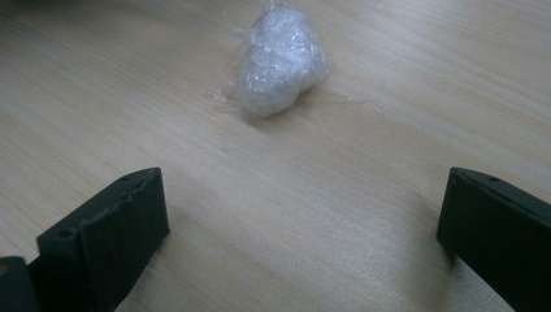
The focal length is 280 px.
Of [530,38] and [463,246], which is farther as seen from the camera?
[530,38]

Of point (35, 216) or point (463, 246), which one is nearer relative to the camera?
point (463, 246)

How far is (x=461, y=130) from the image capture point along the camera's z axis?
0.119 meters

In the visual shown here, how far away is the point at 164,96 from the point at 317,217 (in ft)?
0.279

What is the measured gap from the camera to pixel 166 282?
9.2cm

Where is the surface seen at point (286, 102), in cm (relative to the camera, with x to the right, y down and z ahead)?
(0.5, -2.1, 11.3)

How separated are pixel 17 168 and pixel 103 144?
0.033 metres

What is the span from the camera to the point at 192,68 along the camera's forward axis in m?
0.135

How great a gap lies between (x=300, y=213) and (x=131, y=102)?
89 millimetres

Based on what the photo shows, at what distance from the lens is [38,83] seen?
0.427 ft

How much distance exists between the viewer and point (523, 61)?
0.450ft

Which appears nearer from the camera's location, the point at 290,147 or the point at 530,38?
the point at 290,147

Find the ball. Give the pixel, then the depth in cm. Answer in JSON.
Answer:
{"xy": [276, 61], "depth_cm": 10.9}

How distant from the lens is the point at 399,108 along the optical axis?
12.4 centimetres

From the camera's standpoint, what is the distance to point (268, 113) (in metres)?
0.117

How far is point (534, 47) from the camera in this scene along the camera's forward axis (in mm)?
142

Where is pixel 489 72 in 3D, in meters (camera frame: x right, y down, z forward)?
(0.103, -0.040, 0.134)

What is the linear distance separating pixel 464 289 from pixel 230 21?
0.155 m
